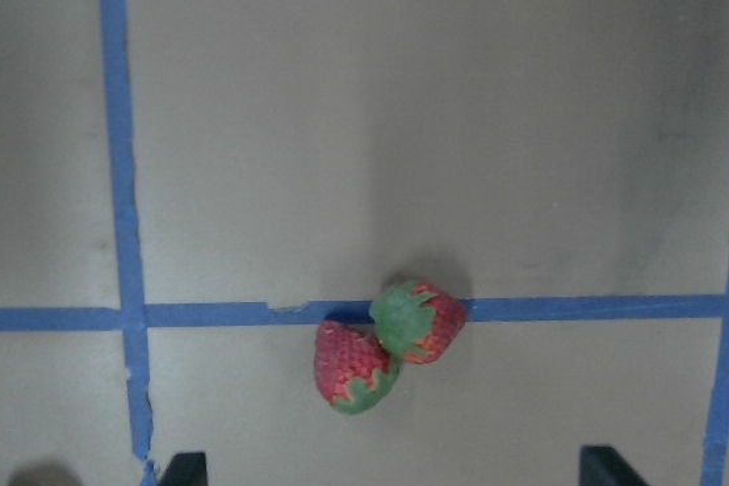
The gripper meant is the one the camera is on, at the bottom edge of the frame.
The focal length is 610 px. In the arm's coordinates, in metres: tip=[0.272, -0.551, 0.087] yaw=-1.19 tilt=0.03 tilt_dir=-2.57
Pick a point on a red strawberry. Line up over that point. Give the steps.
Red strawberry: pixel (357, 373)
Going straight down, the gripper lands at: (377, 381)
Error right in the image ≈ -0.007 m
Error up in the image ≈ 0.003 m
Image right, in the arm's axes = (cos(yaw), sin(yaw)) = (cos(-1.19), sin(-1.19)) = (0.372, -0.928)
Image up, in the arm's axes = (-sin(yaw), cos(yaw)) = (0.928, 0.372)
Move = error right * image right + error up * image up = -0.007 * (0.372, -0.928) + 0.003 * (0.928, 0.372) = (0.000, 0.008) m
New position = tip + move = (0.272, -0.551) + (0.000, 0.008) = (0.272, -0.543) m
Distance to move = sqrt(0.000^2 + 0.008^2) = 0.008 m
Lined up before the move (within 0.02 m)? 0.008 < 0.02, so yes
